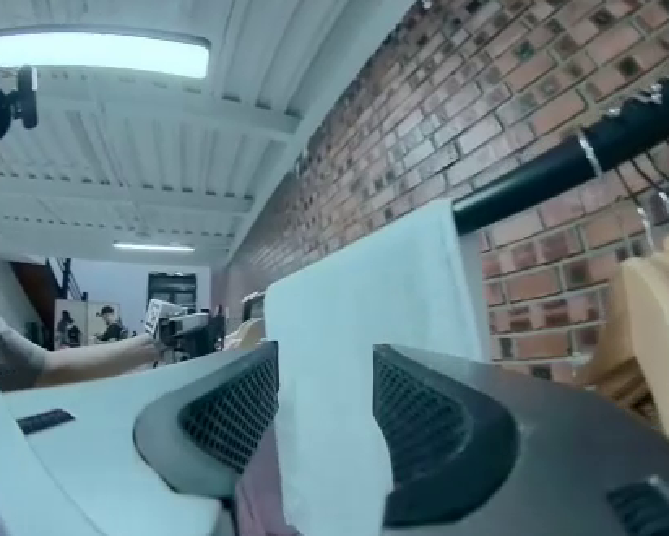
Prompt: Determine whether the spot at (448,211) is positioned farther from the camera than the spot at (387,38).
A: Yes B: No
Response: B: No

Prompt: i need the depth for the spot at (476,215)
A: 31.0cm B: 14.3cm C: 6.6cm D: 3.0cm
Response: B: 14.3cm

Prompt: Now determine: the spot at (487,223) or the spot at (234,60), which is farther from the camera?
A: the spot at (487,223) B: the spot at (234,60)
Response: B: the spot at (234,60)

